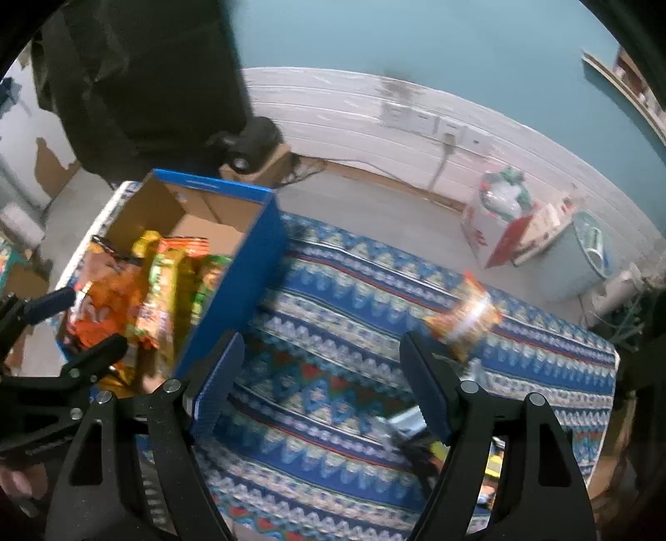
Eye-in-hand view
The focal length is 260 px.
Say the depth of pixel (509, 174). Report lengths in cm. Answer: ~53.3 centimeters.
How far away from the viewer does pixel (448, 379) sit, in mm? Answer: ~76 millimeters.
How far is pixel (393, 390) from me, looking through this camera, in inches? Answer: ~10.6 inches.
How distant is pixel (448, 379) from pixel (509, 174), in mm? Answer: ~720 millimeters.
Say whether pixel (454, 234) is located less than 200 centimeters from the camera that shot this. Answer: Yes.
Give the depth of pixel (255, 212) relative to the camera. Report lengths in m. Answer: ~0.306 meters.
